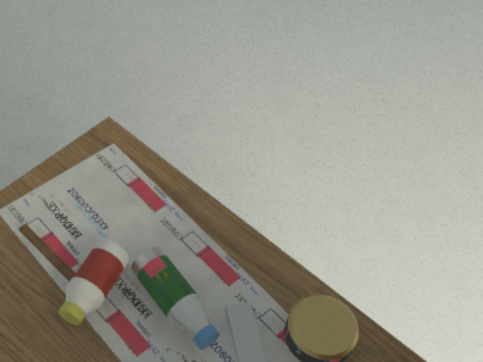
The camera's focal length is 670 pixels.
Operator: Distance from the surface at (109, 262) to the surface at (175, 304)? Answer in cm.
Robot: About 9.8 centimeters.
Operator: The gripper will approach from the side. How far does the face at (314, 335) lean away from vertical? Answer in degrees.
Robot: About 90°.
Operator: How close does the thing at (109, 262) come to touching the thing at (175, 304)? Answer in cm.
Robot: About 0.8 centimeters.
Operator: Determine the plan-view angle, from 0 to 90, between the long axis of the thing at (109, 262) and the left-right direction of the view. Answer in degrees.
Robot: About 67°.
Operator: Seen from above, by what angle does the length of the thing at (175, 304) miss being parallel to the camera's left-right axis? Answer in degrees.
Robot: About 51°.
